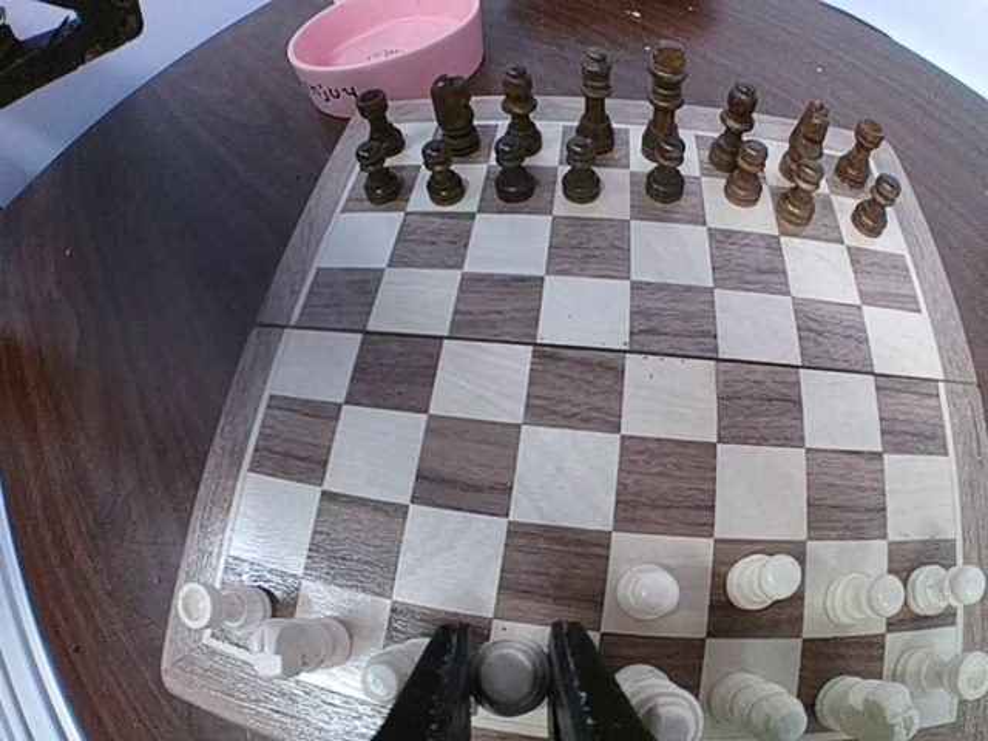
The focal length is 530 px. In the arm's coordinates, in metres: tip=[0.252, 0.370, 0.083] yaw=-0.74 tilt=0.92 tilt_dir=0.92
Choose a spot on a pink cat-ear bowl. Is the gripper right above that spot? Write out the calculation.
Pink cat-ear bowl: at (355, 47)
Where the gripper would land: (510, 646)
Gap right in the image ≈ -0.108 m
Gap up in the image ≈ 0.359 m
Image right, in the arm's axes = (cos(yaw), sin(yaw)) = (cos(-0.74), sin(-0.74)) = (0.738, -0.674)
Image up, in the arm's axes = (-sin(yaw), cos(yaw)) = (0.674, 0.738)
Move = gap right · image right + gap up · image up = -0.108 · (0.738, -0.674) + 0.359 · (0.674, 0.738) = (0.162, 0.338) m
Target = tip + move = (0.252, 0.370) + (0.162, 0.338) = (0.414, 0.708) m
Length of the move = √(0.162² + 0.338²) = 0.375 m
Lined up (within 0.02 m)? 0.375 ≥ 0.02, so no
